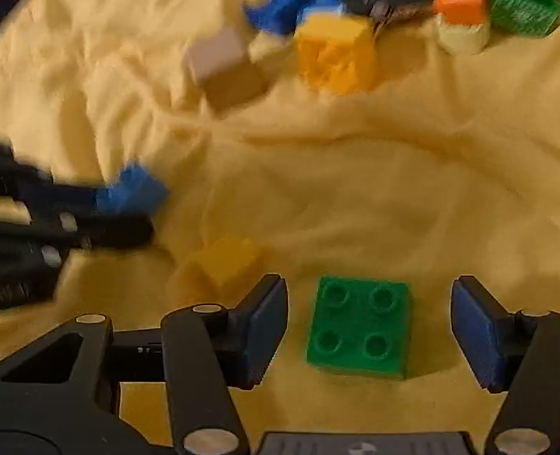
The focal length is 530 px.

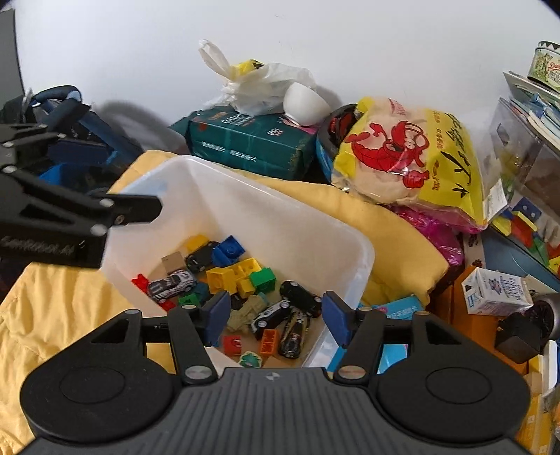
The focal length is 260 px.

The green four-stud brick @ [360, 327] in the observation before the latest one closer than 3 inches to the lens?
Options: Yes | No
No
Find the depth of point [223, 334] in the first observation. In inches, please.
4 inches
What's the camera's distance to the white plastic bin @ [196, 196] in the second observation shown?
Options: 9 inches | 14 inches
14 inches
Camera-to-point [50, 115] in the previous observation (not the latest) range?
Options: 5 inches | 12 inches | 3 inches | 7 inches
12 inches
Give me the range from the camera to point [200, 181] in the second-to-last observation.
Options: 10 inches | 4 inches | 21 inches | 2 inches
10 inches
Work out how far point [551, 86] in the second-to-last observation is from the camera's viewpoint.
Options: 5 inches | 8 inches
8 inches
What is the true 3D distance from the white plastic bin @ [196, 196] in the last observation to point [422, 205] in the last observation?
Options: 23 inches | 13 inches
13 inches
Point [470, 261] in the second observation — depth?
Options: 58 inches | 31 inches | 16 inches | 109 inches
16 inches
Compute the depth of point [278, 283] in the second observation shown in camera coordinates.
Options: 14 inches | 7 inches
14 inches
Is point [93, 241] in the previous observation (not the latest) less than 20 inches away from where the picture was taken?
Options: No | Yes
Yes
